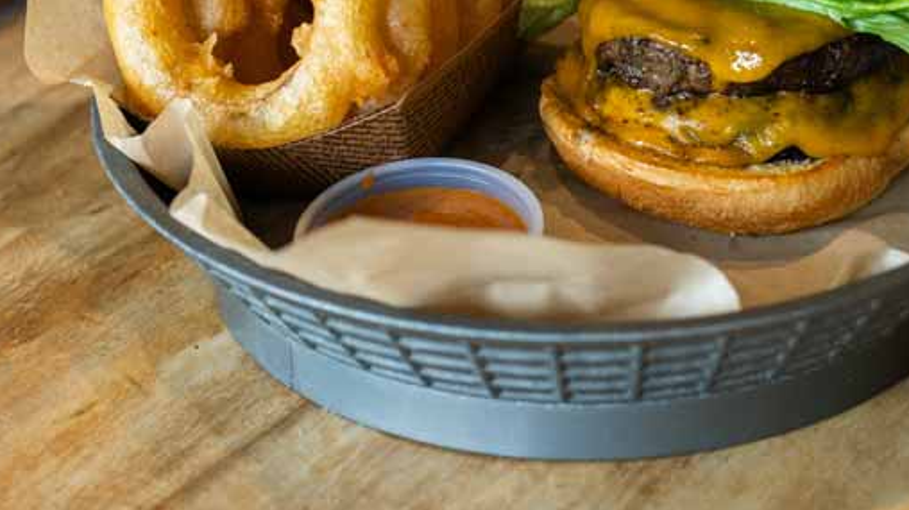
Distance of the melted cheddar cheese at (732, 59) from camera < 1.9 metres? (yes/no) yes
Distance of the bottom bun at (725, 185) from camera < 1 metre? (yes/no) yes
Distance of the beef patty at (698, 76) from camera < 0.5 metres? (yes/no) no
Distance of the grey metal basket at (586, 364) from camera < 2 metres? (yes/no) yes
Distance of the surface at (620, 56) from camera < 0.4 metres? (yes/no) no
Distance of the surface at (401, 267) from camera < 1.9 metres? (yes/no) yes
